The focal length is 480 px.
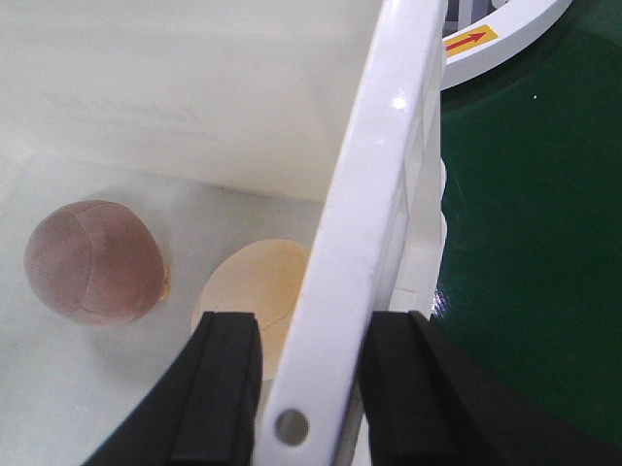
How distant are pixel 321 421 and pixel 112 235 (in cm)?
26.1

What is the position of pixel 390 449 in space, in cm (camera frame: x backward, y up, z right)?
(-7.4, -3.5, 1.2)

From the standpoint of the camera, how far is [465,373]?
81 mm

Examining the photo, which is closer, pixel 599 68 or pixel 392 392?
pixel 392 392

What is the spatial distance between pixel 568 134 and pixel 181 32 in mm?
351

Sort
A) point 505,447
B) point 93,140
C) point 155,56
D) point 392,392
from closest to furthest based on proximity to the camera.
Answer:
point 505,447
point 392,392
point 155,56
point 93,140

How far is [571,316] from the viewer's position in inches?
13.73

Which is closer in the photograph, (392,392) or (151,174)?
(392,392)

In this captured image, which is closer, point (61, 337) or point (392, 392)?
point (392, 392)

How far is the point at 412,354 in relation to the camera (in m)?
0.09

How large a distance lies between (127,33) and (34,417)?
0.28m

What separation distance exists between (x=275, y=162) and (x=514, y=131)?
9.42 inches

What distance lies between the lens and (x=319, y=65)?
19.5cm

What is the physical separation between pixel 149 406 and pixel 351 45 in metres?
0.15

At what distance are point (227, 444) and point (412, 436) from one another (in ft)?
0.09

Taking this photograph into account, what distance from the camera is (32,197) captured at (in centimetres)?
42.2

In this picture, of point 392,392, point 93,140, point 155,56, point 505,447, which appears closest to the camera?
point 505,447

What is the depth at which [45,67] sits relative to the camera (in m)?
0.29

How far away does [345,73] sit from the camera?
19.7 cm

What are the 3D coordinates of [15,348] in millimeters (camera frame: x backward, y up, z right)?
(-367, -98, -223)

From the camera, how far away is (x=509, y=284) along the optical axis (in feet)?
1.21

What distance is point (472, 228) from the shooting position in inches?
15.59

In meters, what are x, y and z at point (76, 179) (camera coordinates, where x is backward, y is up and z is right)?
(-0.421, 0.035, -0.203)
